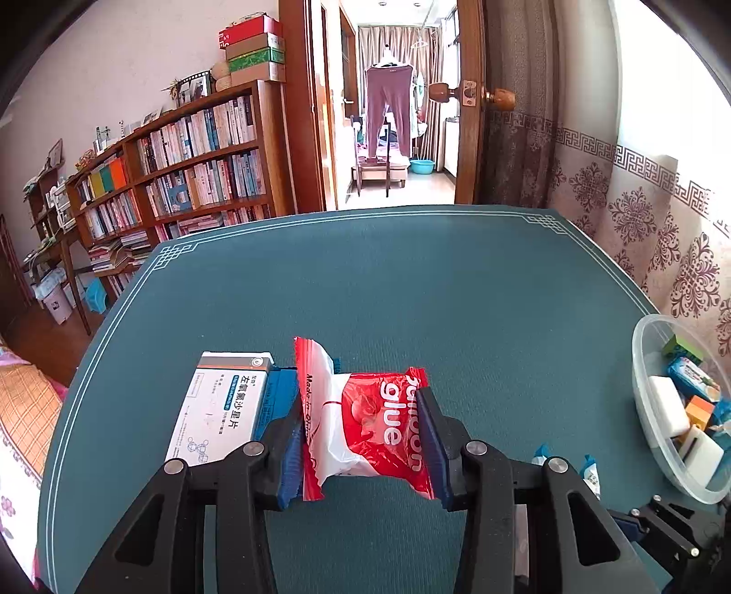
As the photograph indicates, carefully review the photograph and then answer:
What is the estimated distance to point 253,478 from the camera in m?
0.068

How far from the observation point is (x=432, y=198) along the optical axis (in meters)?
2.700

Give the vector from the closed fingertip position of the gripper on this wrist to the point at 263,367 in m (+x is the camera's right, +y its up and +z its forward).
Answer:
(-0.075, 0.002, 0.063)

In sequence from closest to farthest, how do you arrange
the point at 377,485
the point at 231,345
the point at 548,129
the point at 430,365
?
the point at 377,485, the point at 430,365, the point at 231,345, the point at 548,129

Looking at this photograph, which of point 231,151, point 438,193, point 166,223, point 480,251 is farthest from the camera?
point 438,193

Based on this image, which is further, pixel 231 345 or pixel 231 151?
pixel 231 151

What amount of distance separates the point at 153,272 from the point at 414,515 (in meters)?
0.460

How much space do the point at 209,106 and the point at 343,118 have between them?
1.849 m

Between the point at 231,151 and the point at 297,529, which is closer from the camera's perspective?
the point at 297,529

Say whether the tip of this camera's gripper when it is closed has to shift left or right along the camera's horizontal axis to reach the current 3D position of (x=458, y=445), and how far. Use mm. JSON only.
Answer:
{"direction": "right", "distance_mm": 30}

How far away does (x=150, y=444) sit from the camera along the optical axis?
161 millimetres

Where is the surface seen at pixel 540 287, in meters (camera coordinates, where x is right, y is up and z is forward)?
(0.199, 0.039, 0.280)

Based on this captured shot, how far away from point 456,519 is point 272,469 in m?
0.123

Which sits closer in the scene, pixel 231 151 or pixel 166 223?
pixel 231 151

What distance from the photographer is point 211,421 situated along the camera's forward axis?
16.0 centimetres

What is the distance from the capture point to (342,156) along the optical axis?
7.992 ft

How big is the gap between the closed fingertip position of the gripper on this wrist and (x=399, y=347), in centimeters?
10.3

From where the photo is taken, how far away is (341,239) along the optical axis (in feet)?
1.177

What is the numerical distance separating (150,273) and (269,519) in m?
0.402

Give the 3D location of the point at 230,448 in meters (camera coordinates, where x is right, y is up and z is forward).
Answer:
(-0.085, -0.079, 0.147)

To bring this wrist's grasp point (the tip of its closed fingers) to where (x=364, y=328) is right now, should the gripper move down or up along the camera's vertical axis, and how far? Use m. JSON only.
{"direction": "up", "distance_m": 0.028}

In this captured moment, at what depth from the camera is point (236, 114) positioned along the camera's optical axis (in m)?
0.824

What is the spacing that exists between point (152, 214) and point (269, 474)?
1647 mm

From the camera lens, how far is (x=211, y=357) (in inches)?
7.88

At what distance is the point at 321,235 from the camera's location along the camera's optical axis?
36.9cm

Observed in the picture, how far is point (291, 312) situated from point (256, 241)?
6.90 inches

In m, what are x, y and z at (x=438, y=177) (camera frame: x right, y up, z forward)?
(0.960, 1.945, 3.368)
